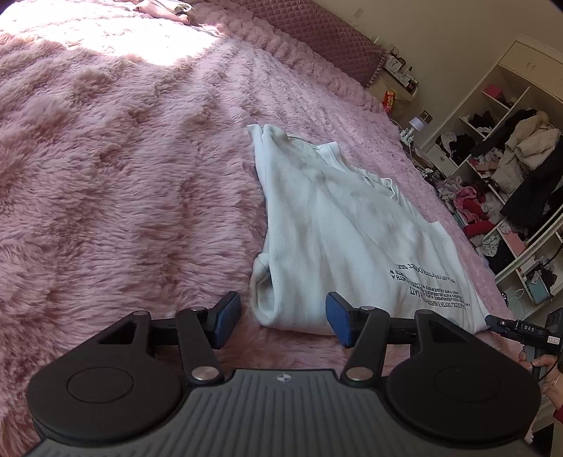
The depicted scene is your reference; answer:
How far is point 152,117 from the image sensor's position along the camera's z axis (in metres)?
0.219

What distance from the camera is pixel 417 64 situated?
183.2 centimetres

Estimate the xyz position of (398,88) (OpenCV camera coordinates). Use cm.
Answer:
(97.0, -123.2, 180.8)

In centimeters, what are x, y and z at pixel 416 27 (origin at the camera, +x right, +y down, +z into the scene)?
(118.7, -184.0, 155.0)

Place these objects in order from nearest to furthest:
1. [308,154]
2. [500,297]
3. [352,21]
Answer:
[308,154], [500,297], [352,21]

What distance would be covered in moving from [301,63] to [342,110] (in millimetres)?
633

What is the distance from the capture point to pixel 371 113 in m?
1.412

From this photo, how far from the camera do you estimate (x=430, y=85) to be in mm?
1989

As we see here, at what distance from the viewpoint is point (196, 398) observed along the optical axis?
0.051 meters

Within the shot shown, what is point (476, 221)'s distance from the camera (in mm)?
1901

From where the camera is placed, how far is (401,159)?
95.9 centimetres

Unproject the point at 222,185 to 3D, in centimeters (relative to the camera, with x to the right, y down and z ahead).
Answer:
(-5.0, -4.2, 21.4)

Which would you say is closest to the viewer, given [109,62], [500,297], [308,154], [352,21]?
[109,62]

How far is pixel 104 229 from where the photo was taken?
4.99 inches

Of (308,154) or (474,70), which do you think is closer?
(308,154)

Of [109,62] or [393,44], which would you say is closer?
[109,62]

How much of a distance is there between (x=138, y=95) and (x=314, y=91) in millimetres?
936

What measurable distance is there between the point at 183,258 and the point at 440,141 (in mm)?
3095

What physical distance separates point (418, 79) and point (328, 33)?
109.5cm

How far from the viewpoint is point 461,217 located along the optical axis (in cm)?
199.8

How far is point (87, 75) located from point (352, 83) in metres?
1.687

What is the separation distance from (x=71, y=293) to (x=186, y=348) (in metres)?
0.077

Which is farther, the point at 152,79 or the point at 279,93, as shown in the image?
the point at 279,93
